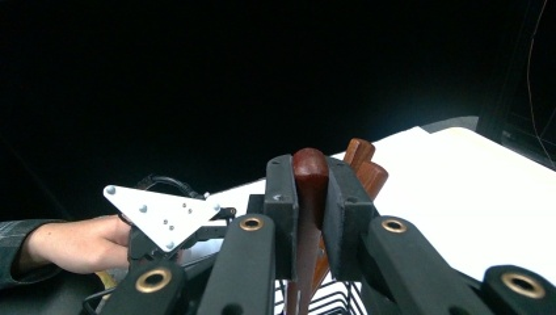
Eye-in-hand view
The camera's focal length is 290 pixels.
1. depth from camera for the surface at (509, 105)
49.9 inches.
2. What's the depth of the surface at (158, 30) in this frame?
32.7 inches.
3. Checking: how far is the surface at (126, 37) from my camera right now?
32.3 inches.
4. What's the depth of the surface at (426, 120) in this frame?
51.9 inches.
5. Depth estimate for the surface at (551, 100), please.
45.8 inches.
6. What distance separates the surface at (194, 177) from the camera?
43.8 inches.
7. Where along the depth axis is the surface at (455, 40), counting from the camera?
45.0 inches.
